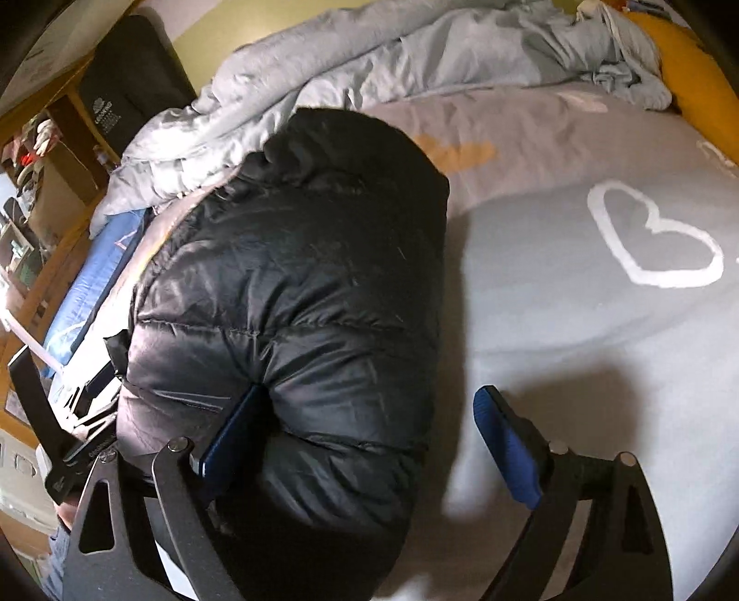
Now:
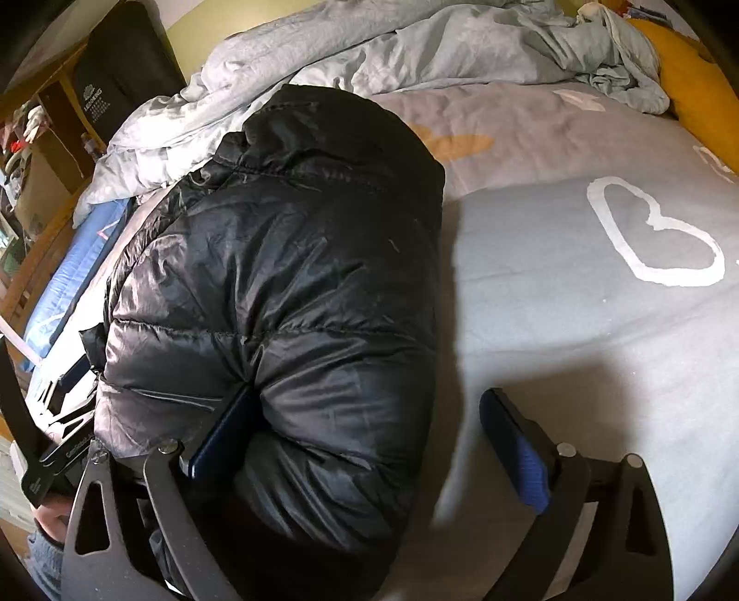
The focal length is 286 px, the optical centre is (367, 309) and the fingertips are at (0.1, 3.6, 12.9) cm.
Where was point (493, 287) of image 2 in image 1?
[497, 294]
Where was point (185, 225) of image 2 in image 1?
[210, 233]
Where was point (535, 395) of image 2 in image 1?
[534, 393]
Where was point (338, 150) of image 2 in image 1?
[349, 166]
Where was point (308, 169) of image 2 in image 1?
[323, 184]
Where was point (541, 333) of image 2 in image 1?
[541, 335]
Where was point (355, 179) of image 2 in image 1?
[365, 192]
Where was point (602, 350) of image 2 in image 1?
[598, 351]
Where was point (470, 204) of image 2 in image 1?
[477, 214]
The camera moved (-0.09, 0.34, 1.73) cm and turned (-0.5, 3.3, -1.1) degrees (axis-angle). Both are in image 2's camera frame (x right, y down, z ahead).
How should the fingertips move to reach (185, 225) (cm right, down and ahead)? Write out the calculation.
Same point in image 1: (210, 233)
Lens distortion: too large to triangulate
Depth ≈ 11.1 cm
Right of the camera ≈ -8.6 cm
Down from the camera ≈ -4.0 cm
From the fingertips = (right, down, depth) − fingertips = (-8.6, -4.0, 11.1) − (0.1, 3.6, 12.9) = (-8.7, -7.6, -1.8) cm
Between the fingers? no
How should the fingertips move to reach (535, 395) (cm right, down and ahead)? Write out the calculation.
Same point in image 1: (534, 393)
Lens distortion: large, but it mostly cancels out here
Corrected for the turn = (534, 393) rotated by (0.5, -3.3, 1.1) degrees = (511, 391)
Disparity in x = 511 − 535 = -24 px
Pixels from centre = 511 − 367 = 144 px
Depth = (focal length × move right − pixels from centre × move ahead) ÷ disparity = (286 × (-0.09) − 144 × 1.73) ÷ (-24) = (-25.74 − 249.12) ÷ (-24) = -274.86 ÷ (-24) = 11.5 cm
Right of the camera ≈ 8.0 cm
Down from the camera ≈ 4.1 cm
From the fingertips = (right, down, depth) − fingertips = (8.0, 4.1, 11.5) − (0.1, 3.6, 12.9) = (7.9, 0.5, -1.4) cm
Between the fingers? no
